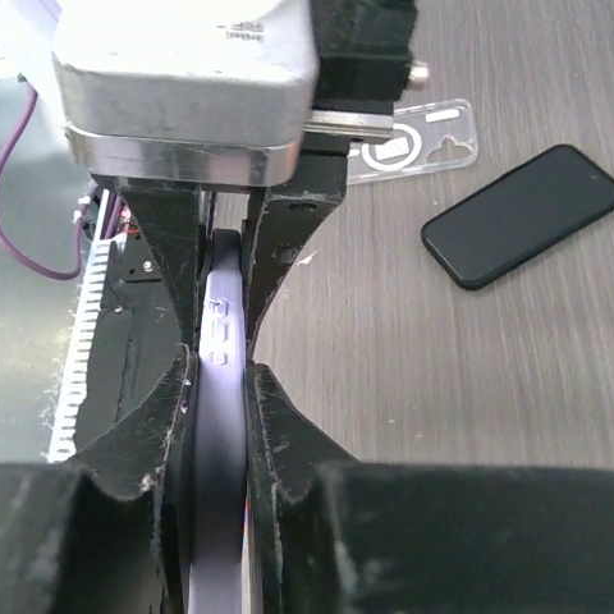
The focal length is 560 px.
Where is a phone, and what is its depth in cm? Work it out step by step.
Position in the image: (555, 192)
Opposite edges: (440, 263), (600, 167)
Span in the image = sqrt((600 - 440)^2 + (263 - 167)^2) = 187 px
Physical span ≈ 15.3 cm
Distance = focal length * physical span / span in the image = 560 * 15.3 / 187 = 45.8 cm
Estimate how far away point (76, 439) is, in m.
0.519
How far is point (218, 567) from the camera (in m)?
0.107
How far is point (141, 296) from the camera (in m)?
0.560
